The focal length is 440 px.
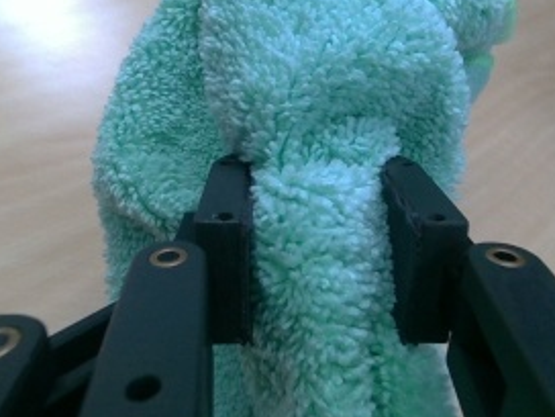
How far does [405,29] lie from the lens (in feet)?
0.312

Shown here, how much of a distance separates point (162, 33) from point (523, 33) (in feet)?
1.083

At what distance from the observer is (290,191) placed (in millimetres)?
90

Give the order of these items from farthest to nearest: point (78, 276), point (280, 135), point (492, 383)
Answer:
point (78, 276) → point (280, 135) → point (492, 383)

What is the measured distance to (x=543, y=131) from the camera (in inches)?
10.54

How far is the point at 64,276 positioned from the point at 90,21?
175 millimetres

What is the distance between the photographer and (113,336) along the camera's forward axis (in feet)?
0.185

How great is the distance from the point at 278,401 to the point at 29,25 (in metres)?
0.272

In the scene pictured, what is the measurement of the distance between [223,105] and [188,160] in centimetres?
1.7

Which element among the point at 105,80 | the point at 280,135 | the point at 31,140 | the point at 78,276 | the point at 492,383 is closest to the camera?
the point at 492,383

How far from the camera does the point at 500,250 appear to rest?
73mm

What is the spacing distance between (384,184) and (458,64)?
3.4 centimetres

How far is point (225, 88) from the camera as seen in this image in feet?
0.313

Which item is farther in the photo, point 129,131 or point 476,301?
point 129,131

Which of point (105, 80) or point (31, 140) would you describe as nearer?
point (31, 140)

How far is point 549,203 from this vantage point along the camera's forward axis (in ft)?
0.764

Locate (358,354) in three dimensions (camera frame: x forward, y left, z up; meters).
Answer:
(0.080, -0.015, -0.026)

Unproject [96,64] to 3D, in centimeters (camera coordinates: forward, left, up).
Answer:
(24.9, 10.2, 8.2)

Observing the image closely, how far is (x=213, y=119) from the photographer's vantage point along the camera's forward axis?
0.105 m

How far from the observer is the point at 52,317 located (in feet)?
0.542

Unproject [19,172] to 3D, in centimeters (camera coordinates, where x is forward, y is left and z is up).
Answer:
(20.0, 11.7, 1.6)

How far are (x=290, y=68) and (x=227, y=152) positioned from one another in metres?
0.024
